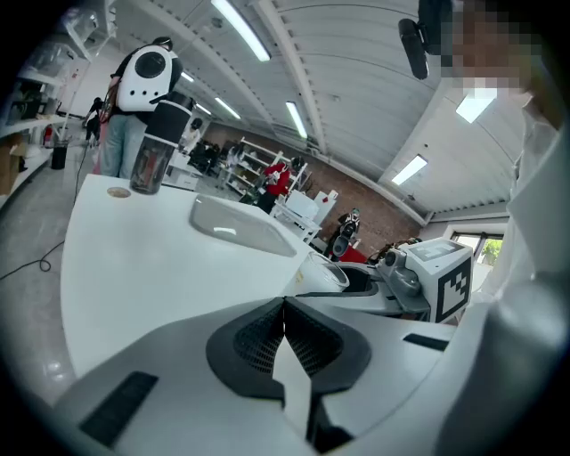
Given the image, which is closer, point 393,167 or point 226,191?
point 393,167

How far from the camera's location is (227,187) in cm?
466.9

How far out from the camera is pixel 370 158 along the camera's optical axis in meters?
2.87

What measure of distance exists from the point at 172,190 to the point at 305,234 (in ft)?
4.60

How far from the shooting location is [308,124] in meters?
3.06

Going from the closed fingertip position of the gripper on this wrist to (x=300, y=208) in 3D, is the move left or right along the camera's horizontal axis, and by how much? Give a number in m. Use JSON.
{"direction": "right", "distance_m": 0.209}

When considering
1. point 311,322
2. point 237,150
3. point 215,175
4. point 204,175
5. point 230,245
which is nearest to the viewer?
point 311,322

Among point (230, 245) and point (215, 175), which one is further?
point (215, 175)

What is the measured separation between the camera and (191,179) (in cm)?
223.5

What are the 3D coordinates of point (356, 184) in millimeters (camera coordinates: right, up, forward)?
(2222, 1353, 3739)

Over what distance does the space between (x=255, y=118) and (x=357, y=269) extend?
5733 mm

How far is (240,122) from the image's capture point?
15.639ft

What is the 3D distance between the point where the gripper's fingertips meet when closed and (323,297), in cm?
3.1

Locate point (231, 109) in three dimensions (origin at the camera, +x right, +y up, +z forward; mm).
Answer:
(-1879, 4237, 3696)

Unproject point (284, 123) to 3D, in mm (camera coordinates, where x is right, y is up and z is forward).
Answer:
(17, 3478, 3781)

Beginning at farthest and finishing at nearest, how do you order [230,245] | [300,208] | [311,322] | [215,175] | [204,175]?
1. [215,175]
2. [204,175]
3. [300,208]
4. [230,245]
5. [311,322]

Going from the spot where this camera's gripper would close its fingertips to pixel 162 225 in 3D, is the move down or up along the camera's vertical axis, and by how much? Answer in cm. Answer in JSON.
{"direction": "up", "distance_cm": 6.0}

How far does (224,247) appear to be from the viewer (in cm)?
29.4

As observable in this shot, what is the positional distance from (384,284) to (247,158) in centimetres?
559.8

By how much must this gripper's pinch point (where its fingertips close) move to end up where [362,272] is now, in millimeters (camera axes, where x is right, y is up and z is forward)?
(96, -5, 49)

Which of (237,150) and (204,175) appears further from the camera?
(204,175)

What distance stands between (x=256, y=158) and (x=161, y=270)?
203.11 inches

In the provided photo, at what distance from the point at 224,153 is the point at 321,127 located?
409.3 cm

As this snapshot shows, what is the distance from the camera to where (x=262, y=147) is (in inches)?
181.08

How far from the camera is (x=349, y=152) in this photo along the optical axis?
10.631 feet

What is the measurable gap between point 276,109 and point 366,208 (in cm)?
398.1

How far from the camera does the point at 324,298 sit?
0.11m
